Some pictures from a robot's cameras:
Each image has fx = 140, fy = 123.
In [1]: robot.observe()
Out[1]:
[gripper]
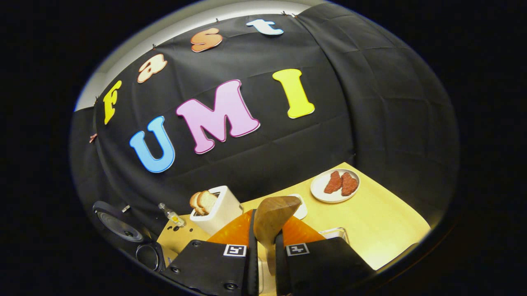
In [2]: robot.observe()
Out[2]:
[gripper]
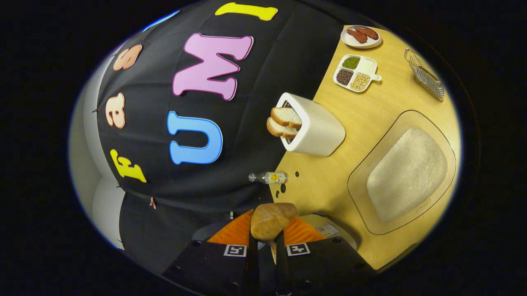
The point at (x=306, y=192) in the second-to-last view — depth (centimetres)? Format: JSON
{"value_cm": 52.9}

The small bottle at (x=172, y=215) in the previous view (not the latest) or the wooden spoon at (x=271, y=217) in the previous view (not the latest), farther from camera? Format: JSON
{"value": "small bottle"}

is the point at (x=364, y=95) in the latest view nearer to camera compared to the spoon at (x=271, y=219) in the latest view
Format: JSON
{"value": false}

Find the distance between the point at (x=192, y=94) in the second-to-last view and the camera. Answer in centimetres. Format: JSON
{"value_cm": 52.4}

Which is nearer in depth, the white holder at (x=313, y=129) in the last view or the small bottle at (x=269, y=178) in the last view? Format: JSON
{"value": "white holder"}

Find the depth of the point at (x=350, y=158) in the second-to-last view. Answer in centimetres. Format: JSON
{"value_cm": 83.1}

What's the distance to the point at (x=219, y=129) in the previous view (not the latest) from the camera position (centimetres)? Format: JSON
{"value_cm": 60.1}

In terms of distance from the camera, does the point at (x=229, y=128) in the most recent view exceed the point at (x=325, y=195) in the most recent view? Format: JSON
{"value": true}

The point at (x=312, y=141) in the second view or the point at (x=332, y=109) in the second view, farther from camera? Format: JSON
{"value": "point at (x=332, y=109) in the second view"}

